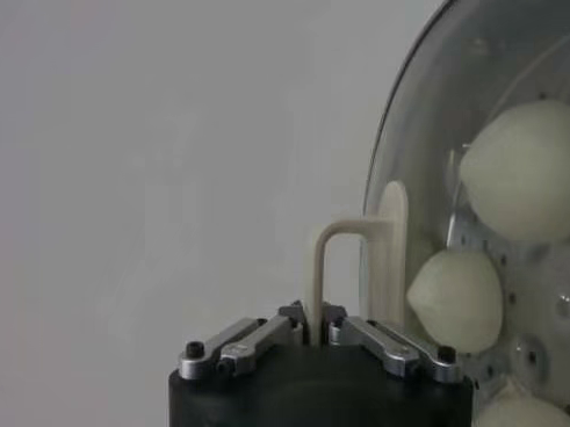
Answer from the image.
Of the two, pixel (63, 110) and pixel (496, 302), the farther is pixel (63, 110).
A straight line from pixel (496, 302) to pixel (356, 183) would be 285mm long.
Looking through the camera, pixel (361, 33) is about 496mm away.
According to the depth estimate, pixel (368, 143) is 504mm from the camera.
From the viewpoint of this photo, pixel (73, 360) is 489mm away.
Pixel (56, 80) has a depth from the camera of 462mm.
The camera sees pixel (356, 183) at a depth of 508mm.
